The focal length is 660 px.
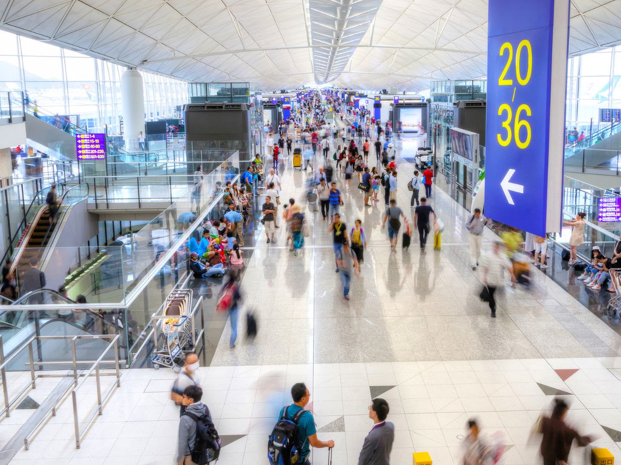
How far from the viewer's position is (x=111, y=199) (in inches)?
853

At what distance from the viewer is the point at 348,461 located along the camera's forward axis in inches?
273

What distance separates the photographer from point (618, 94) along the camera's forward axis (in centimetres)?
3502

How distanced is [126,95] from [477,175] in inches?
836

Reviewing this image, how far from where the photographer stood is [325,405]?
8.36 metres

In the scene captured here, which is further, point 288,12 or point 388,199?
point 288,12

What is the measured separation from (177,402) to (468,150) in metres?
21.3

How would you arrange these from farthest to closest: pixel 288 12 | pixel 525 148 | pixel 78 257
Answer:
pixel 288 12
pixel 78 257
pixel 525 148

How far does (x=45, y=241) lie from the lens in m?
17.9

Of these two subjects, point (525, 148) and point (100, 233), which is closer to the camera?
point (525, 148)

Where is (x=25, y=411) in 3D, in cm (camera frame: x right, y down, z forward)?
(-354, 223, 832)

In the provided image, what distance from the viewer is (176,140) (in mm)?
38405

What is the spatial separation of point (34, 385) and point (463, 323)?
697 cm

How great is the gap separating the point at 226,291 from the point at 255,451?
5.19 m

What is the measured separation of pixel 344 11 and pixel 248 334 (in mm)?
21944

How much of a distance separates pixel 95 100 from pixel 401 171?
19459 millimetres

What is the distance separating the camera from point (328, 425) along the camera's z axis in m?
7.77

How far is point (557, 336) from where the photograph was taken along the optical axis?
10.8m

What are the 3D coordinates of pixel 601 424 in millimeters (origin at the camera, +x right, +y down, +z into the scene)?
(3415, 2256, 7585)

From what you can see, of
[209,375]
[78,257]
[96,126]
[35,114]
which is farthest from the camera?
[96,126]

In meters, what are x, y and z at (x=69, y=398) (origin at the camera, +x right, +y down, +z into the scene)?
(-3.18, 2.21, 8.82)

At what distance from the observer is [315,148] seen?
45552 millimetres

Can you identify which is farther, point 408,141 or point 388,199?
point 408,141
